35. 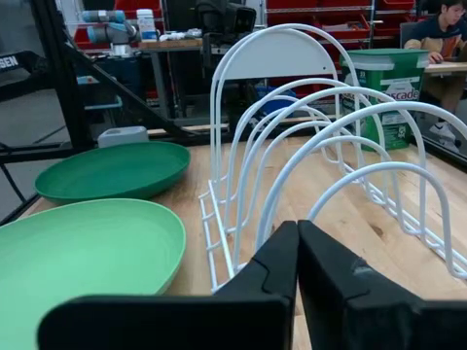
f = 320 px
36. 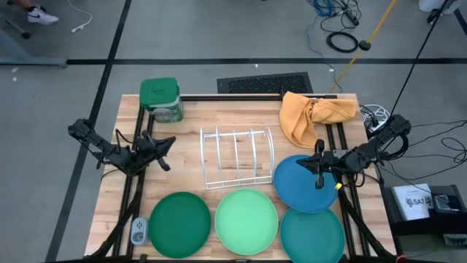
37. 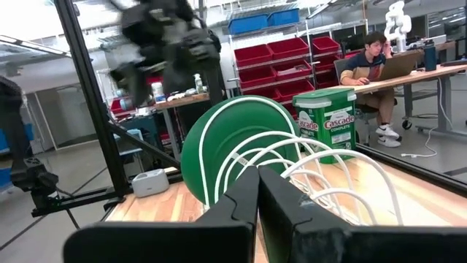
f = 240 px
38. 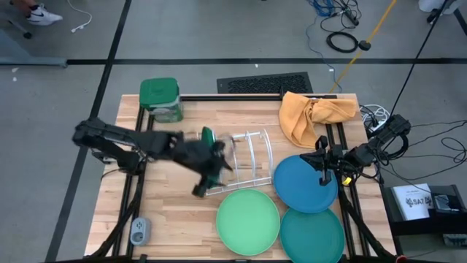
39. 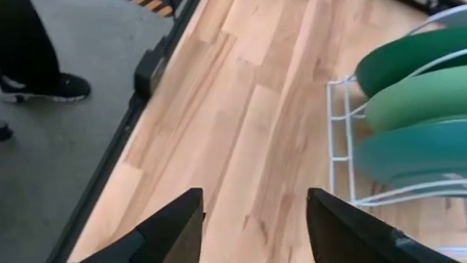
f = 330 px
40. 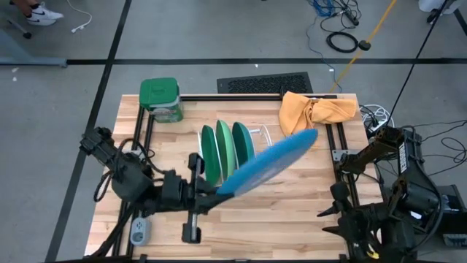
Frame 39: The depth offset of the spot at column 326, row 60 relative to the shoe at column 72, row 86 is -1.8 feet.
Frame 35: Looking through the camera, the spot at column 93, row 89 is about 8.1 feet away.
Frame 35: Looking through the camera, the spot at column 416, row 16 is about 11.5 feet away.
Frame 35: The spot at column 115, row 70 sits 8.4 feet from the camera.
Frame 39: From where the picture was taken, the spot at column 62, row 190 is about 3.4 feet away.
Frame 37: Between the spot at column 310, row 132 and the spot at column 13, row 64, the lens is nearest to the spot at column 310, row 132.
